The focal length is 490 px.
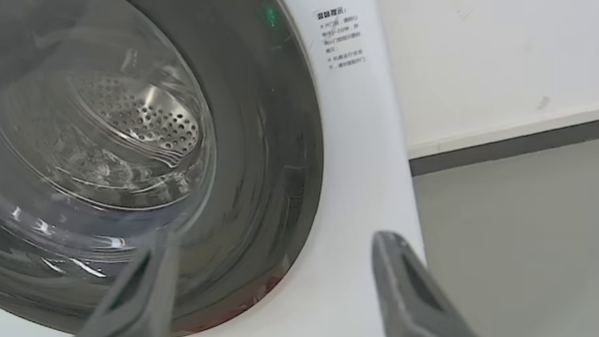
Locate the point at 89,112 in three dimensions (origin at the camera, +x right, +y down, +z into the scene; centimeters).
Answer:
(-21.8, -5.9, 50.3)

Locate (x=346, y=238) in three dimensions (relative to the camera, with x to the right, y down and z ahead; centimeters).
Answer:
(4.6, 7.1, 50.3)

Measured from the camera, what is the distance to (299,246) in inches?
17.95

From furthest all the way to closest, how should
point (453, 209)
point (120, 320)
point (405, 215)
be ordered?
point (453, 209) > point (405, 215) > point (120, 320)

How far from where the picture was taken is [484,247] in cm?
88.6

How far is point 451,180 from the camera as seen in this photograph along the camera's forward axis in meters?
1.09

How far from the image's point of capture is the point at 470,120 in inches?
42.46

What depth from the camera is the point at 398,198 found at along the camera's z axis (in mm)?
474

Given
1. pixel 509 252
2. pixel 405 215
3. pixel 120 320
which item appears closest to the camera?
pixel 120 320

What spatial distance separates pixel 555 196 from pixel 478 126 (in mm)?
220

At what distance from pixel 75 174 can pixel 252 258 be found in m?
0.23

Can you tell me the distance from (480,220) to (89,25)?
2.524 ft

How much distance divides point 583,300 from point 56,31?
2.518ft

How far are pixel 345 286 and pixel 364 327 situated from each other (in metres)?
0.07

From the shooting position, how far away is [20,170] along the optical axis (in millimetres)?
542

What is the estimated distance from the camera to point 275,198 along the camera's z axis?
44.4 centimetres

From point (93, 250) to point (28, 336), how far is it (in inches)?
7.40

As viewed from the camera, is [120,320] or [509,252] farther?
[509,252]

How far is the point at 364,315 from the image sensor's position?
1.819 feet

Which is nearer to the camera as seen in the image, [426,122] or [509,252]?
[509,252]

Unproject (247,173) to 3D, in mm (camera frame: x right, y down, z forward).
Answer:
(-48, 5, 444)

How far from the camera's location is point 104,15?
0.44 m
